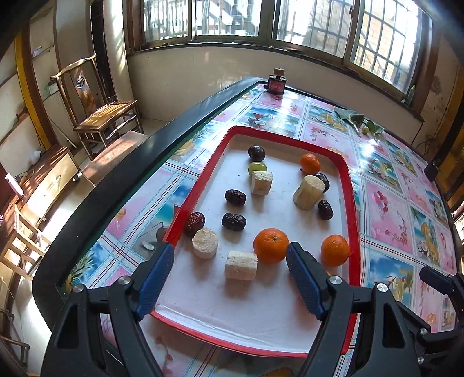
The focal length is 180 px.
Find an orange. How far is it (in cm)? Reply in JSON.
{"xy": [271, 242], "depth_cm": 16.0}
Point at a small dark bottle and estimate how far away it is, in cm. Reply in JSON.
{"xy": [276, 81], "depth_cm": 45.7}
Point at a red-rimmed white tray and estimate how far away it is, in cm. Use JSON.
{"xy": [261, 317], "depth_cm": 14.1}
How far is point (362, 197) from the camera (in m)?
0.243
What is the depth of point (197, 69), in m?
1.170
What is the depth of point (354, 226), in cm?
17.9
